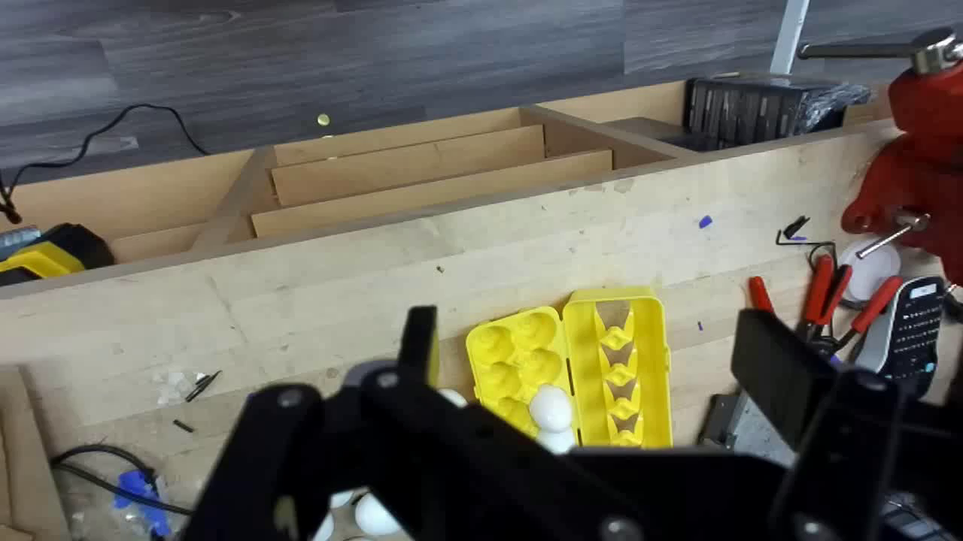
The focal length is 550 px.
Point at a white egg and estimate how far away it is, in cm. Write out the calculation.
Location: (550, 406)
Edges: (550, 385), (550, 430)
Size in pixels = 430 - 385 = 45 px
Actual size ≈ 4.8 cm
Distance = focal length · actual size / size in pixels = 550 · 4.8 / 45 = 58.7 cm
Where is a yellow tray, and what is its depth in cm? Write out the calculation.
Location: (603, 363)
Edges: (472, 372), (669, 367)
Size in pixels = √((669 - 472)² + (372 - 367)²) = 197 px
Actual size ≈ 21.2 cm
Distance = focal length · actual size / size in pixels = 550 · 21.2 / 197 = 59.2 cm
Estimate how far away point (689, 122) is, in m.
1.24
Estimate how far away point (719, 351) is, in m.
0.69
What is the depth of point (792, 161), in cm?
61.9
